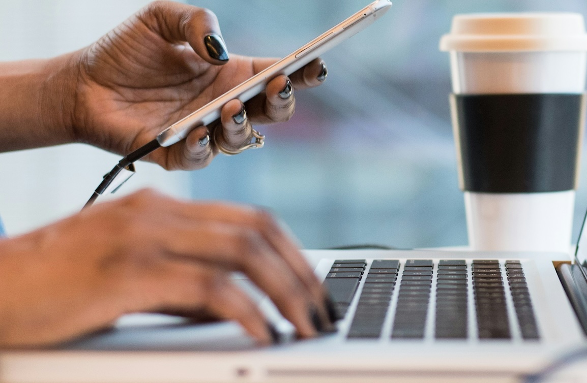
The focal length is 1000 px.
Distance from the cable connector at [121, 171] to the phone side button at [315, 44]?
140 mm
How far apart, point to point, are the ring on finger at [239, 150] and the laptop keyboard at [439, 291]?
214 mm
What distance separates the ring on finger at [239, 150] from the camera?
626 mm
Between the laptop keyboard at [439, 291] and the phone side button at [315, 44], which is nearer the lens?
the laptop keyboard
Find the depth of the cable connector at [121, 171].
585 mm
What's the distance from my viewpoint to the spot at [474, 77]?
623 mm
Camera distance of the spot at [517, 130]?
612 mm
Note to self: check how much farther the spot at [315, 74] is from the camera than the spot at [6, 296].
214 mm
